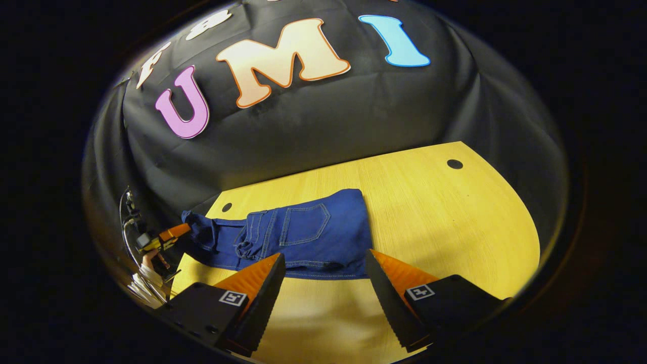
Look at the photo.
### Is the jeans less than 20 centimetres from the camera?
No.

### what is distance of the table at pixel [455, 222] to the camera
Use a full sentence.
By my estimate, the table at pixel [455, 222] is 27.6 centimetres from the camera.

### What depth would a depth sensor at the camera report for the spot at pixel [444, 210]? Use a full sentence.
Looking through the camera, the spot at pixel [444, 210] is about 31.5 centimetres away.

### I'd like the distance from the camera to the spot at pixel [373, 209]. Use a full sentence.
Measured from the camera, the spot at pixel [373, 209] is 40.4 centimetres away.

